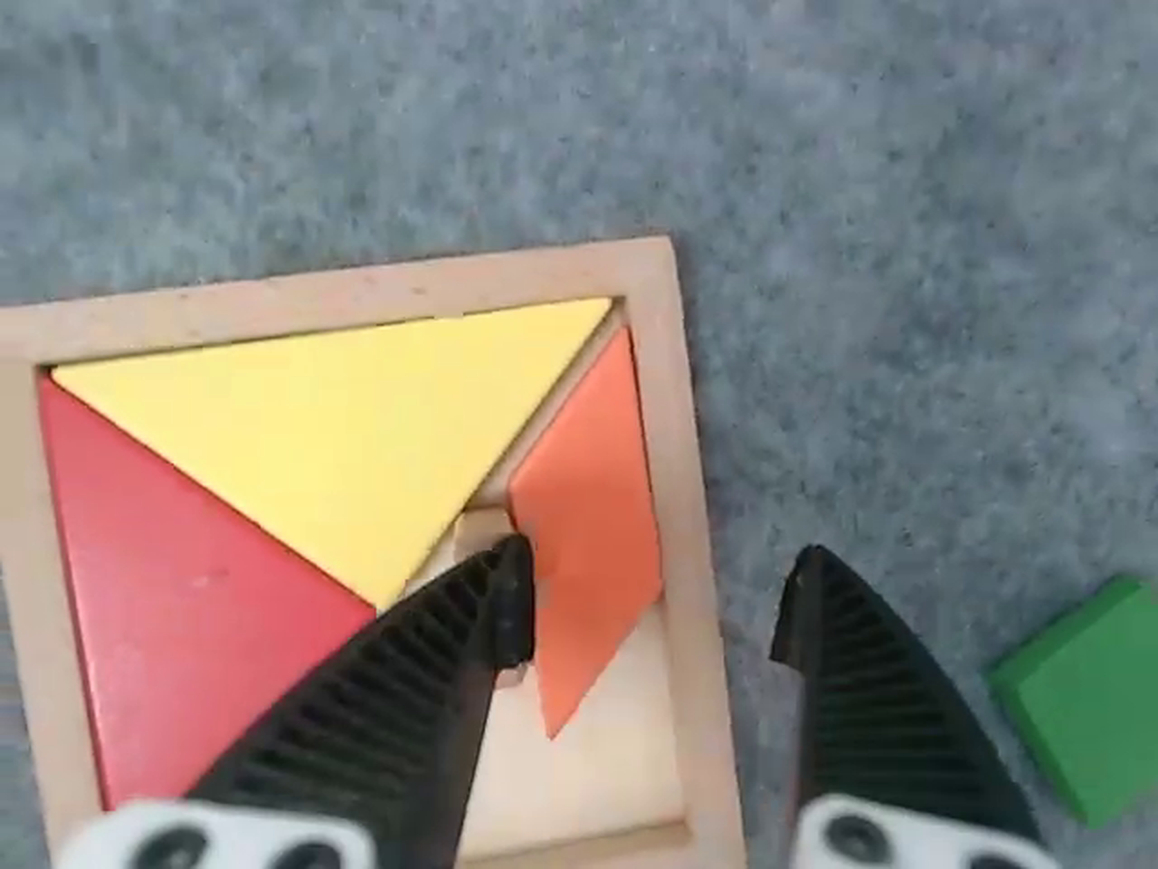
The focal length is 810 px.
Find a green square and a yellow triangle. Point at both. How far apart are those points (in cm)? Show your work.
Green square: pixel (1086, 696), depth: about 16.1 cm
Yellow triangle: pixel (346, 437), depth: about 14.4 cm
Gap in the image plane: about 15.0 cm
Depth gap = 16.1 - 14.4 = 1.7 cm
Total distance = sqrt(gap in the image plane^2 + depth gap^2) = sqrt(15.0^2 + 1.7^2) = 15.1 cm
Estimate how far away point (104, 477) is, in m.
0.139
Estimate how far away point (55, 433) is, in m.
0.138
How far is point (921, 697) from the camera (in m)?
0.093
